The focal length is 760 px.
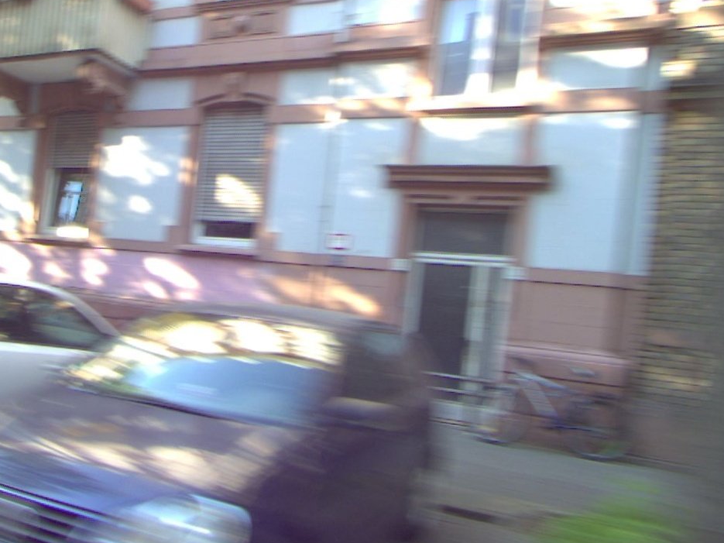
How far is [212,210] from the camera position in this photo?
1187cm

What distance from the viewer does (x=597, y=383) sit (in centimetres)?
936

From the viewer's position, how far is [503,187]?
1005 cm

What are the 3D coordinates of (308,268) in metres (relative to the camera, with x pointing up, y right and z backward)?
(0.04, -0.78, -11.01)

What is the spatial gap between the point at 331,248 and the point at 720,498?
326 inches

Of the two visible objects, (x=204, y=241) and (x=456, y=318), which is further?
(x=204, y=241)

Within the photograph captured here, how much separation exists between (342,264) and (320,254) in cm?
39

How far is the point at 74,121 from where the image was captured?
1300 cm

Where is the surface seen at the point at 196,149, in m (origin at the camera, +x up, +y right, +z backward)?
(1.86, -2.61, -11.88)

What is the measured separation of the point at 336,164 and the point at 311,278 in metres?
1.57

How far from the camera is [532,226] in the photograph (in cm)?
988

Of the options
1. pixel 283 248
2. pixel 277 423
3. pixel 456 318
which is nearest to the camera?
pixel 277 423

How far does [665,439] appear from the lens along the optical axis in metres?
9.12

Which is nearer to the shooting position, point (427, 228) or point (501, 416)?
point (501, 416)

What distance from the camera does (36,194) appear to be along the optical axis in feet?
42.6

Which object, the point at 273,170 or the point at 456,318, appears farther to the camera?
the point at 273,170

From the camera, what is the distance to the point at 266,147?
11.4 metres

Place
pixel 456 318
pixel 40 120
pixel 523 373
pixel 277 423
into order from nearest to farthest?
1. pixel 277 423
2. pixel 523 373
3. pixel 456 318
4. pixel 40 120

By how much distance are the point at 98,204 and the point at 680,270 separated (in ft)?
27.9

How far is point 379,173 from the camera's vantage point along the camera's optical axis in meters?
10.6

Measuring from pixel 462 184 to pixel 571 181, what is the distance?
1.25 meters

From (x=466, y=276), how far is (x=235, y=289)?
11.1 feet

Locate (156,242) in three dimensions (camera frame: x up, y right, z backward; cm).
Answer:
(47, -329, -1192)
